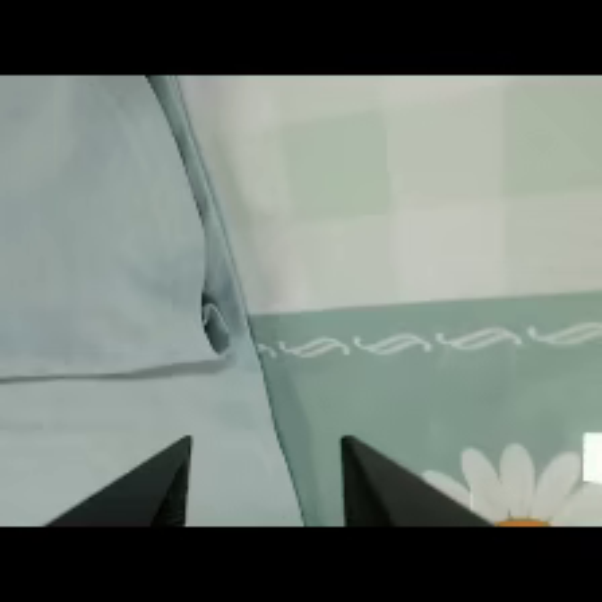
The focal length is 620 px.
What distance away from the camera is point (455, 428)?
0.954ft

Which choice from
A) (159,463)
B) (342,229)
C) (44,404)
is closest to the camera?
(159,463)

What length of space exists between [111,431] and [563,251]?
10.05 inches

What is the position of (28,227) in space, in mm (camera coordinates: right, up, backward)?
(-117, 54, -309)

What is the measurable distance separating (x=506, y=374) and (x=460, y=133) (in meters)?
0.107

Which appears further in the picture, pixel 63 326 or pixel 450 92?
pixel 63 326

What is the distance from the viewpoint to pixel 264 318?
292 millimetres

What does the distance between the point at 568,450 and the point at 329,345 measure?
11.6 cm

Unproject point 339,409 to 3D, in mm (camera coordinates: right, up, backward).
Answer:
(39, -37, -306)

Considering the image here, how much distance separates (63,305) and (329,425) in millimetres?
154

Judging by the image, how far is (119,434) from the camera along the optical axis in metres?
0.361

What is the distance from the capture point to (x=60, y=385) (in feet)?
1.162

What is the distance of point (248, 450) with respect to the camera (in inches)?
13.24

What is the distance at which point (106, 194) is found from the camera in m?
0.285

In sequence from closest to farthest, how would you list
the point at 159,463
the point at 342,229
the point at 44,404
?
the point at 159,463 → the point at 342,229 → the point at 44,404

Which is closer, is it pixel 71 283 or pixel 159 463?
pixel 159 463

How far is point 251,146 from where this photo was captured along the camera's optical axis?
0.251 meters

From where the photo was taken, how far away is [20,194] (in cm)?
30.0

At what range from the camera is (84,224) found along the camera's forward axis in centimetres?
29.7

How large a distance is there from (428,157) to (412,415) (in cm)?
12.3

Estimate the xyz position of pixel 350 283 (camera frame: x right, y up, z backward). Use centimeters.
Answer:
(3.9, 2.2, -26.9)

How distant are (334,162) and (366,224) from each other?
2.9cm

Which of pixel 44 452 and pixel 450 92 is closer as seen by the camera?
pixel 450 92
